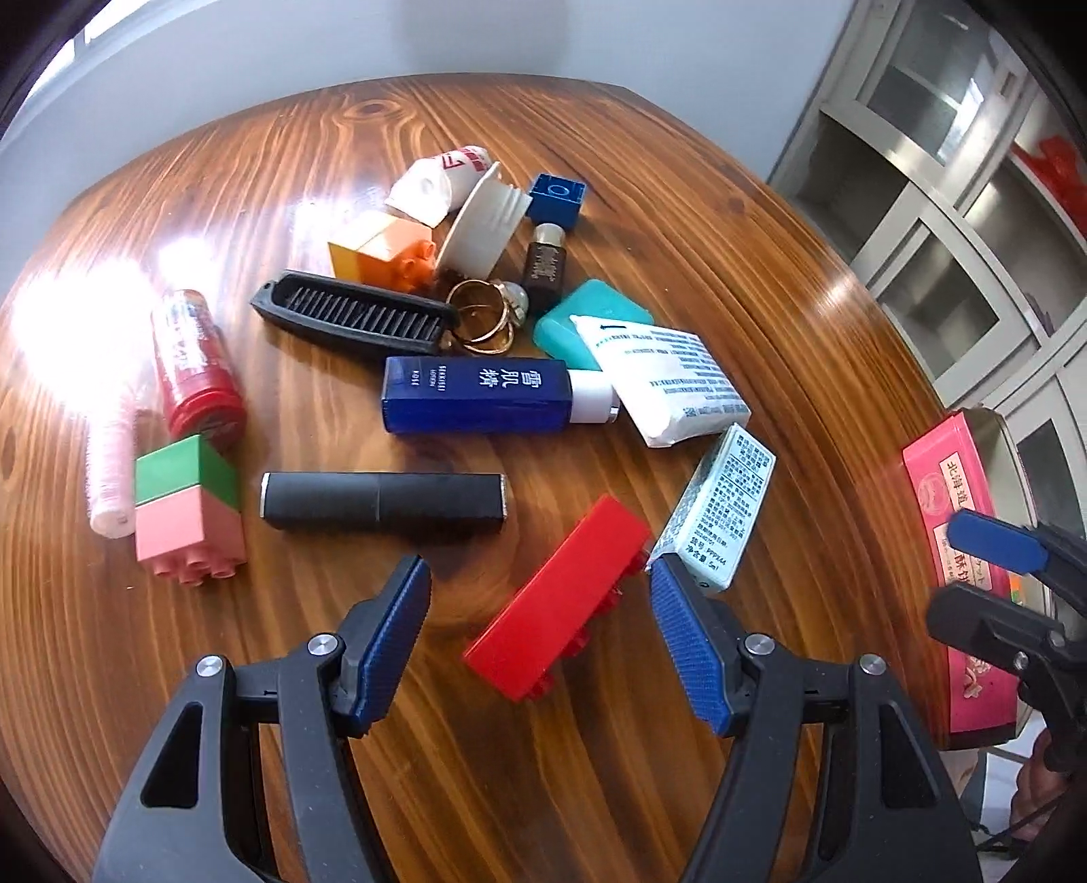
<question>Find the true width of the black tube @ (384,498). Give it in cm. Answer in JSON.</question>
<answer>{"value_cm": 1.9}</answer>
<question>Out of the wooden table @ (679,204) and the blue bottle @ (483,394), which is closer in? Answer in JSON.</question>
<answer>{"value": "blue bottle"}</answer>
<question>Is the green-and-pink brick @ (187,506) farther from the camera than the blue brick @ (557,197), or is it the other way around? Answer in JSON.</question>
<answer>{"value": "blue brick"}</answer>
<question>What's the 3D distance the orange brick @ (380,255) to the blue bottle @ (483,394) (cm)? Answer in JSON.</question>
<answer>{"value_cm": 8.1}</answer>
